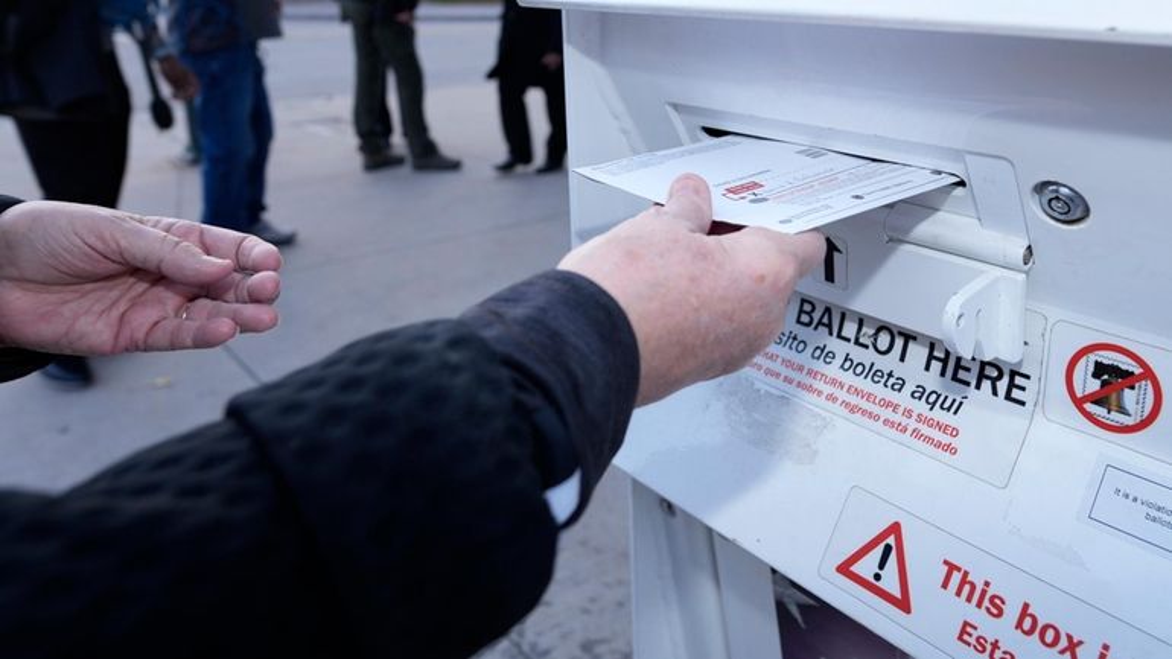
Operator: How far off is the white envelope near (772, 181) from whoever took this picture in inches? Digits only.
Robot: 24.9
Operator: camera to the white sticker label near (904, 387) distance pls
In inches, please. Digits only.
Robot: 27.2
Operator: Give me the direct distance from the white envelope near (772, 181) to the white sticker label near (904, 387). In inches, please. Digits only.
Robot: 5.8
